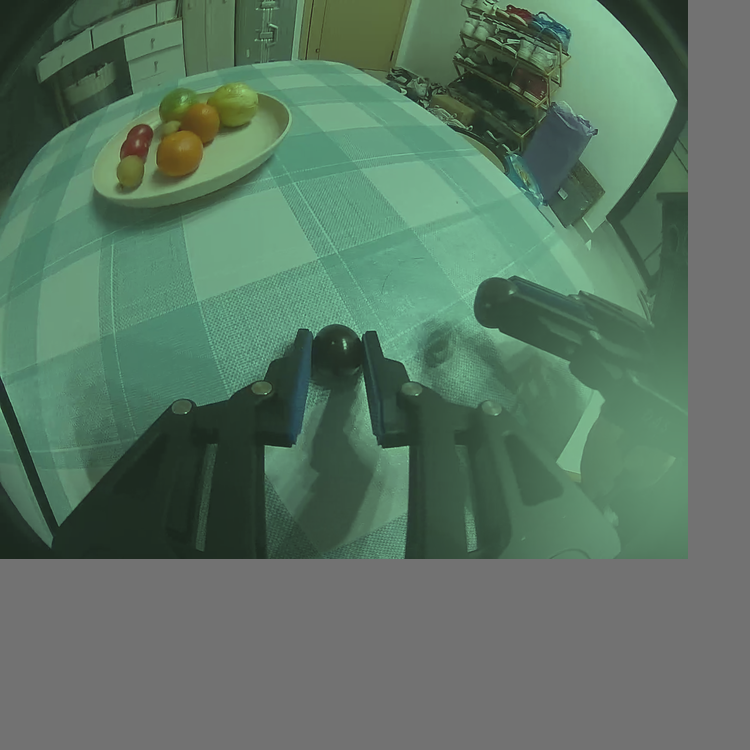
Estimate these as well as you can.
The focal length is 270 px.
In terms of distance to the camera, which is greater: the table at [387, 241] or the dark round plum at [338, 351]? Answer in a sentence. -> Of the table at [387, 241] and the dark round plum at [338, 351], the one farther from the camera is the table.
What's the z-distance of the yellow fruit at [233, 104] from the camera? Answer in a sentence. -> In camera coordinates, the yellow fruit at [233, 104] has a depth of 22.3 centimeters.
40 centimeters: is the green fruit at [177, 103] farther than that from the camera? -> No
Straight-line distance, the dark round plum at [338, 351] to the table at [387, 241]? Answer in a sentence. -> Measured in 3D, the distance from the dark round plum at [338, 351] to the table at [387, 241] is 10.7 centimeters.
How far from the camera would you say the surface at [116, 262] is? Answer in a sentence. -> From the lens, the surface at [116, 262] is about 15.3 centimeters away.
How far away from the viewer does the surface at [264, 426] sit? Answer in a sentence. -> The surface at [264, 426] lies at roughly 6.6 centimeters from the camera.
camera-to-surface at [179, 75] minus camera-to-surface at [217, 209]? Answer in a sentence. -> The depth gap between the surface at [217, 209] and the farther surface at [179, 75] is 96.6 centimeters.
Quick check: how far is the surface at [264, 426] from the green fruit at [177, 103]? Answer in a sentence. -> Going straight from the surface at [264, 426] to the green fruit at [177, 103] covers 31.6 centimeters.
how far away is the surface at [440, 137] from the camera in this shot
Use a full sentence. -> The distance from the camera to the surface at [440, 137] comes out to 32.7 centimeters.
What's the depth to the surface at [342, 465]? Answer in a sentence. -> Measured from the camera, the surface at [342, 465] is 11.2 centimeters away.
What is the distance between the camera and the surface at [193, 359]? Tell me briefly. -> The depth of the surface at [193, 359] is 13.1 centimeters.
